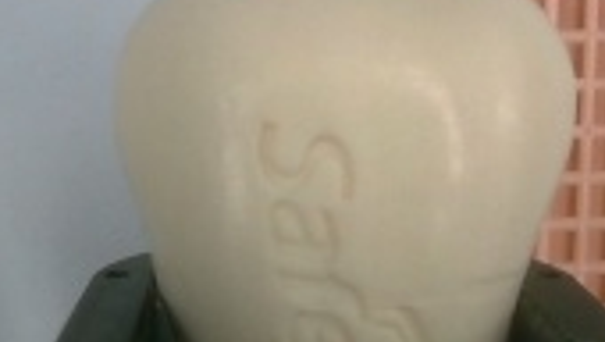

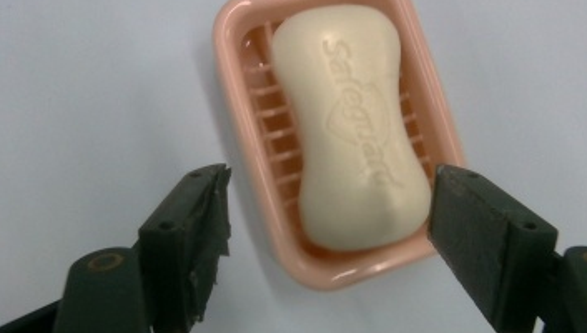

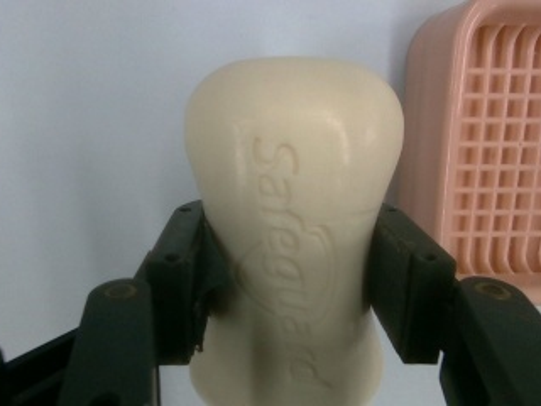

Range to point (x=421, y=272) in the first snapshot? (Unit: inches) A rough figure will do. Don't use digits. Three inches.
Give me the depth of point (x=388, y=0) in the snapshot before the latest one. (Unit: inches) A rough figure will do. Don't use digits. Six inches.
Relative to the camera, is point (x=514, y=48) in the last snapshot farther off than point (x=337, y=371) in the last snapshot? Yes.
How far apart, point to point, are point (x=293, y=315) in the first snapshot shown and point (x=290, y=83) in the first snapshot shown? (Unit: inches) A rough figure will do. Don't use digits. One inch.
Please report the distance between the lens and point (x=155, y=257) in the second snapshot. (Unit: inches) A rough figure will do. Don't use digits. Three inches.
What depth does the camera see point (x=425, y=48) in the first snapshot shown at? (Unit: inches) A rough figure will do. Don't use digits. Three inches.
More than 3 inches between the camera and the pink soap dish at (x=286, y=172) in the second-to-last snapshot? Yes.
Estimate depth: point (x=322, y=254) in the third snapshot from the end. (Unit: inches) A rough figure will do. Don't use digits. Three inches.
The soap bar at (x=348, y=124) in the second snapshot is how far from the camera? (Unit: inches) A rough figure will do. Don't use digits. Five inches.
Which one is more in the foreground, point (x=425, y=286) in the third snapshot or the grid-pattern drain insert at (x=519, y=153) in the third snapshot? Point (x=425, y=286) in the third snapshot.
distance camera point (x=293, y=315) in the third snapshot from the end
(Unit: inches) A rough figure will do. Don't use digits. Three inches.
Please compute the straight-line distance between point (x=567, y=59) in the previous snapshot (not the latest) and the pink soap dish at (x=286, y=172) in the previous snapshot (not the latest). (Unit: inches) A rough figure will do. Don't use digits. Seven inches.
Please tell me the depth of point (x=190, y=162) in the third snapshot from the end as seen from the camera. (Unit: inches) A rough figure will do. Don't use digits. Three inches.
